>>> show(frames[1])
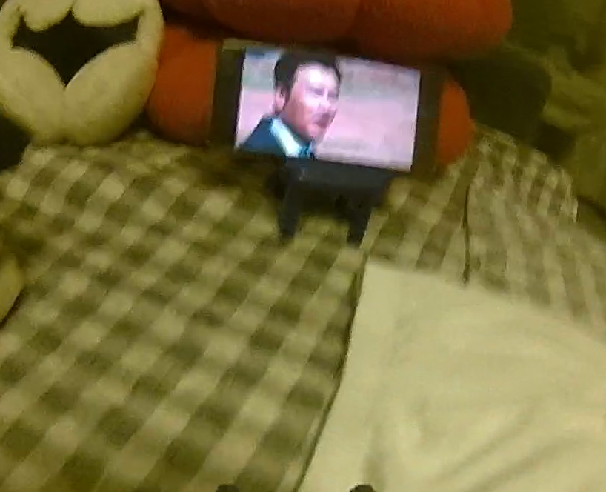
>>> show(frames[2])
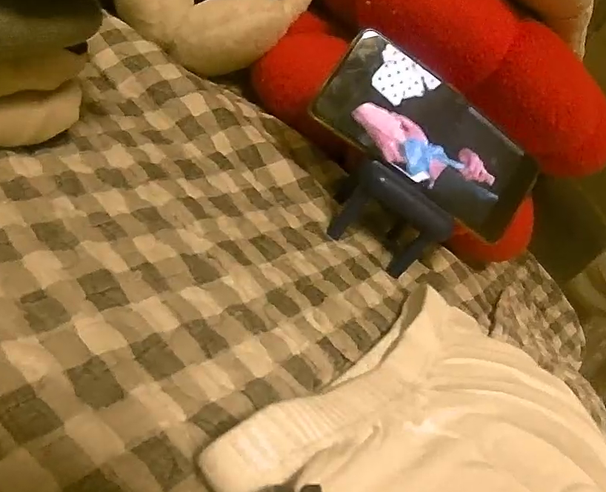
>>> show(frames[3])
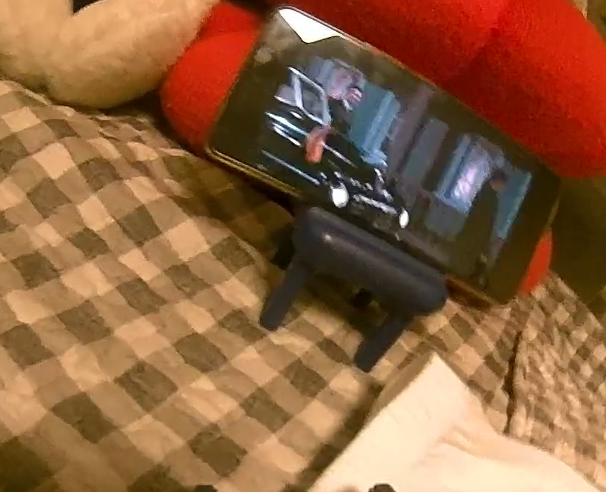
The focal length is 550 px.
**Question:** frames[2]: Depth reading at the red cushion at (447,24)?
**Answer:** ~16.2 in

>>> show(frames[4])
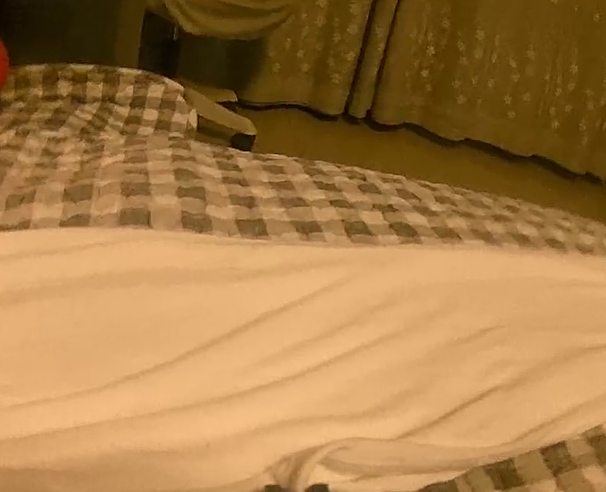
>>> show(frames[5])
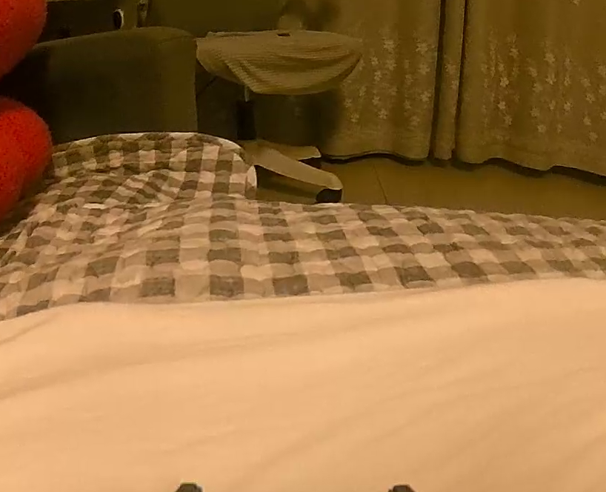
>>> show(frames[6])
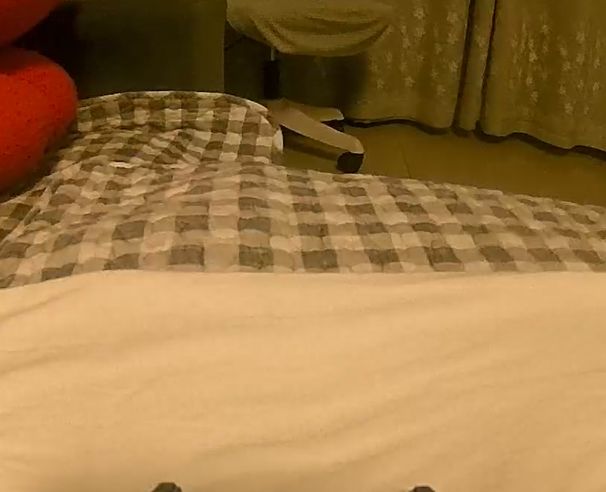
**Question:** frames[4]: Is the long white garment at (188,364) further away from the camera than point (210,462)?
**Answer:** yes

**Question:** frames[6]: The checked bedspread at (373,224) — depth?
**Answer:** ~12.9 in

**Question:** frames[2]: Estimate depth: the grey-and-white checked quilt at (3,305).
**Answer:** ~6.6 in

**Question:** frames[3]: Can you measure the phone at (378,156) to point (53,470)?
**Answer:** ~6.9 in

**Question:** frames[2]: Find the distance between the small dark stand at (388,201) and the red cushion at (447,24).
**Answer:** ~6.9 in

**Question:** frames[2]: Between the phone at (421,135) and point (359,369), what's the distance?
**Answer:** ~7.0 in

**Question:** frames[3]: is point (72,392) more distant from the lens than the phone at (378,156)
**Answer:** no

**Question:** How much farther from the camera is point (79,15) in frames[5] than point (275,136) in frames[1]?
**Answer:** 43.1 in

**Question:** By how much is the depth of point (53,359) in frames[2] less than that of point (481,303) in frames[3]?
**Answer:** 10.1 in

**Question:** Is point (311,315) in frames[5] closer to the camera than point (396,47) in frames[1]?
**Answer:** yes

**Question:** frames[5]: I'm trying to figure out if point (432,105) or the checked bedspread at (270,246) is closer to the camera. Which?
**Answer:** the checked bedspread at (270,246)

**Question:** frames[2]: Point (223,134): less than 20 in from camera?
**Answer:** yes

